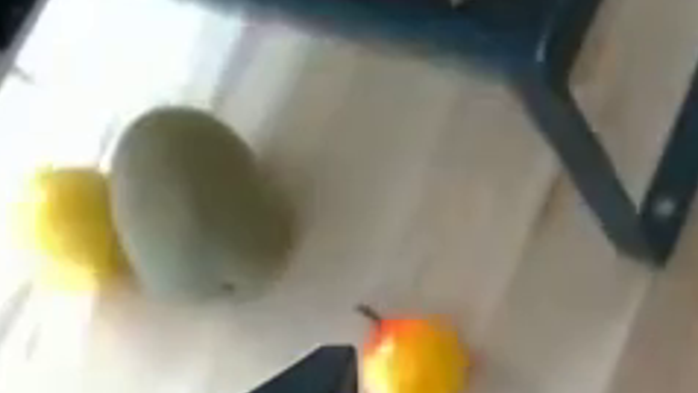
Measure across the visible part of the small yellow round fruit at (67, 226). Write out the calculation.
True span ≈ 4.3 cm
Endpoints: (55, 168), (80, 288)
Span in the image = √((80 − 55)² + (288 − 168)²) = 123 px
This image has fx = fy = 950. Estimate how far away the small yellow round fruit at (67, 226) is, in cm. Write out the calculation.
Distance from the camera = focal length × true span / span in the image = 950 × 4.3 / 123 = 33.2 cm
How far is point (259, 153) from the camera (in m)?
0.355
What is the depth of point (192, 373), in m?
0.332
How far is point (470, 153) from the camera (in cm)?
32.9
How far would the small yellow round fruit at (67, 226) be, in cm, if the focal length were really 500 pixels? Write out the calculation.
Distance from the camera = focal length × true span / span in the image = 500 × 4.3 / 123 = 17.5 cm
